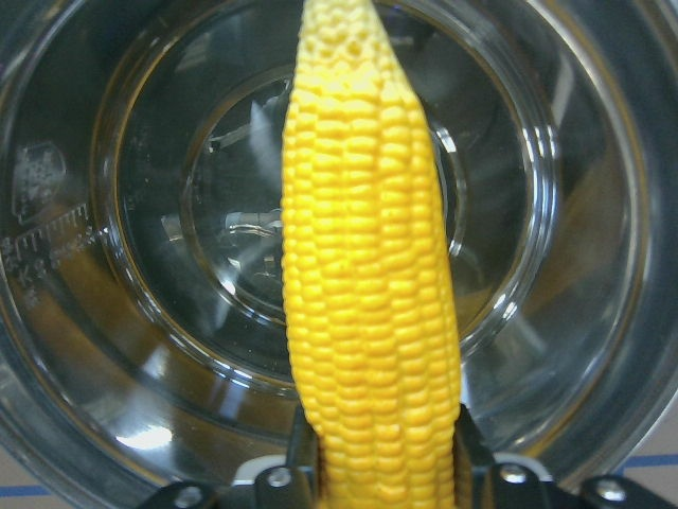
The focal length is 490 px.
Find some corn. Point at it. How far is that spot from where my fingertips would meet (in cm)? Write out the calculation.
Where the fingertips would meet: at (379, 432), depth ≈ 16.0 cm
Corn: at (373, 336), depth ≈ 12.5 cm
Ahead = object depth − fingertip depth = 12.5 − 16.0 = -3.5 cm
Right of the fingertips ≈ -0.4 cm
Down from the fingertips ≈ -3.7 cm
Distance = √(ahead² + right² + down²) = √((-3.5)² + (-0.4)² + (-3.7)²) = 5.1 cm
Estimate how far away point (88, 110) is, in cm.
18.1
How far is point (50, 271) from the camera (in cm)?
18.2
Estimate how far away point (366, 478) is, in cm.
13.6
